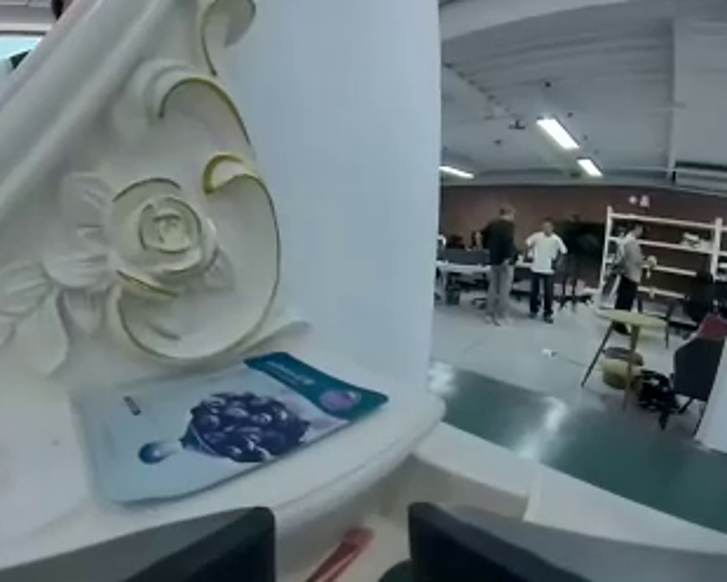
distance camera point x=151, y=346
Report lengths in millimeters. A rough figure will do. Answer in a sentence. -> Point x=151, y=346 sits about 190 millimetres away.
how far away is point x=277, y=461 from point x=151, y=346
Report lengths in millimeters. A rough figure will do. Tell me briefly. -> Close to 112 millimetres.
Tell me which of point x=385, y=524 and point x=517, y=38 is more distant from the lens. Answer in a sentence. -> Point x=517, y=38, it's more distant.
